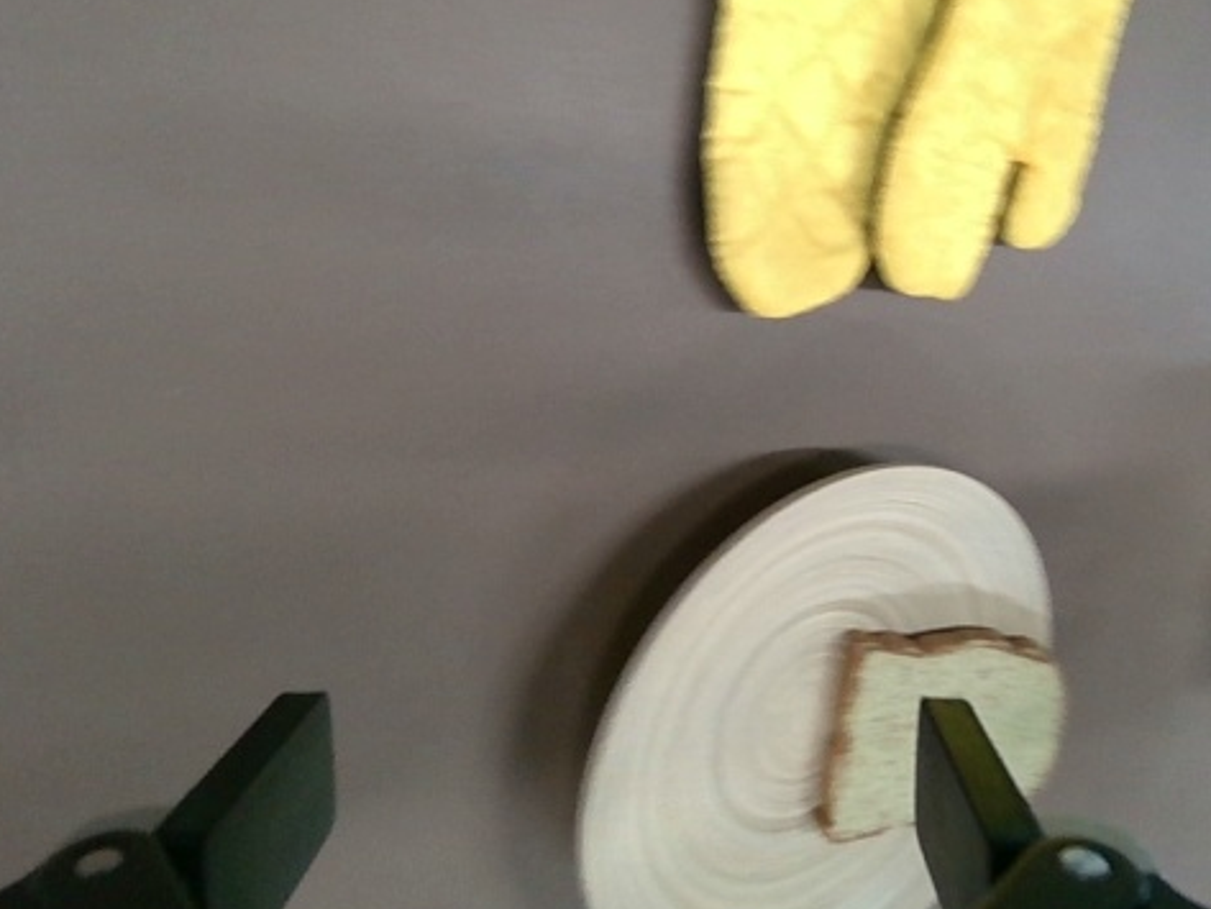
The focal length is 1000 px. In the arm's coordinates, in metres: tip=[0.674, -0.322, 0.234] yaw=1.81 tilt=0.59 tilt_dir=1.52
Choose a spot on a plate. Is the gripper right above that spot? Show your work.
Plate: at (715, 879)
Where the gripper would land: (303, 423)
Offset right in the image: about 0.168 m
Offset up in the image: about -0.268 m
Image right, in the arm's axes = (cos(yaw), sin(yaw)) = (cos(1.81), sin(1.81)) = (-0.237, 0.972)
Image up, in the arm's axes = (-sin(yaw), cos(yaw)) = (-0.972, -0.237)
Move = offset right * image right + offset up * image up = 0.168 * (-0.237, 0.972) + (-0.268) * (-0.972, -0.237) = (0.221, 0.227) m
Goal = tip + move = (0.674, -0.322) + (0.221, 0.227) = (0.895, -0.095) m
Length of the move = sqrt(0.221^2 + 0.227^2) = 0.317 m
Lined up (within 0.02 m)? 0.317 >= 0.02, so no
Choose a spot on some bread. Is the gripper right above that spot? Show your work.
Bread: at (1004, 677)
Where the gripper would land: (303, 423)
Offset right in the image: about 0.343 m
Offset up in the image: about -0.198 m
Image right, in the arm's axes = (cos(yaw), sin(yaw)) = (cos(1.81), sin(1.81)) = (-0.237, 0.972)
Image up, in the arm's axes = (-sin(yaw), cos(yaw)) = (-0.972, -0.237)
Move = offset right * image right + offset up * image up = 0.343 * (-0.237, 0.972) + (-0.198) * (-0.972, -0.237) = (0.111, 0.380) m
Goal = tip + move = (0.674, -0.322) + (0.111, 0.380) = (0.785, 0.058) m
Length of the move = sqrt(0.111^2 + 0.380^2) = 0.396 m
Lined up (within 0.02 m)? 0.396 >= 0.02, so no
